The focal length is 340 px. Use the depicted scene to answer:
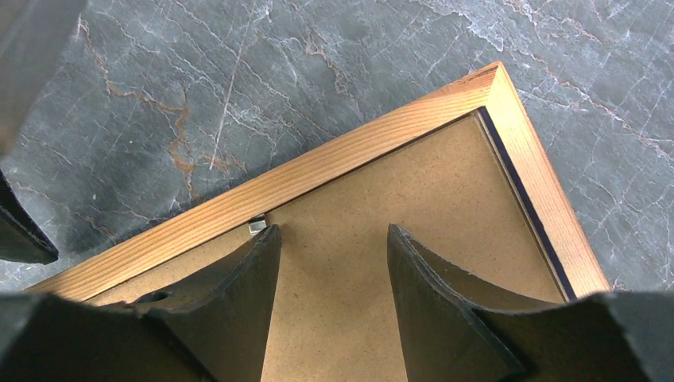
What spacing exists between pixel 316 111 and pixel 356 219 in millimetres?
55

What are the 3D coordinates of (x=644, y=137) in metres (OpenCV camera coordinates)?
(0.152, -0.027, 0.167)

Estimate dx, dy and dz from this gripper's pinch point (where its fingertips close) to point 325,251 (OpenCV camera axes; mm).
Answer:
(-3, 10, 7)

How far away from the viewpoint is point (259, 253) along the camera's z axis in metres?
0.11

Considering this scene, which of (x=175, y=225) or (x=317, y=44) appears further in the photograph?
(x=317, y=44)

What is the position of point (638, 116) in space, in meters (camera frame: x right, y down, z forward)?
(0.149, -0.037, 0.167)

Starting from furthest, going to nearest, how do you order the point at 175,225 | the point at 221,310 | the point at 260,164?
the point at 260,164 > the point at 175,225 > the point at 221,310

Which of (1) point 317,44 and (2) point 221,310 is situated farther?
(1) point 317,44

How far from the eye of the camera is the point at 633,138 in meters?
0.17

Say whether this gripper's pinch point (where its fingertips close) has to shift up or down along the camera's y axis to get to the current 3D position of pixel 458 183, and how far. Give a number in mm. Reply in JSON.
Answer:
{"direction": "up", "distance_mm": 21}

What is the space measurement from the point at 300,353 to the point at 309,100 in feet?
0.39

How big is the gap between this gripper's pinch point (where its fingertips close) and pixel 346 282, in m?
0.03

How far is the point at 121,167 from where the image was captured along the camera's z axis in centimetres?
16.4

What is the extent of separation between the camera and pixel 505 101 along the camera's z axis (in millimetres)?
147

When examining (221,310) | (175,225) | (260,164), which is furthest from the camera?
(260,164)

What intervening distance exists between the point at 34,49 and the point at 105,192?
0.251ft

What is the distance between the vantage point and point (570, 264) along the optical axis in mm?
147

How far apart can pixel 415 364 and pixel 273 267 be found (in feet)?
0.20

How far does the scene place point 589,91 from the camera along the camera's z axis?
167 mm

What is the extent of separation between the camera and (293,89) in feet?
0.54

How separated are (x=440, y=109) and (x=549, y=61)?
0.230 ft

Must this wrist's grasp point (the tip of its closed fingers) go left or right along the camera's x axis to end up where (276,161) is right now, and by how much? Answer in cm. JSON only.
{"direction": "left", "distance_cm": 2.7}

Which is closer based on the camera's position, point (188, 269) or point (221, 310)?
point (221, 310)

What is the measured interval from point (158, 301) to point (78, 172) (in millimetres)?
132

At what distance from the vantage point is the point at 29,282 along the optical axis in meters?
0.16

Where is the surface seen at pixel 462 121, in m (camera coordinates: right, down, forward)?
(0.059, -0.033, 0.159)

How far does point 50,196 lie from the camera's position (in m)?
0.16
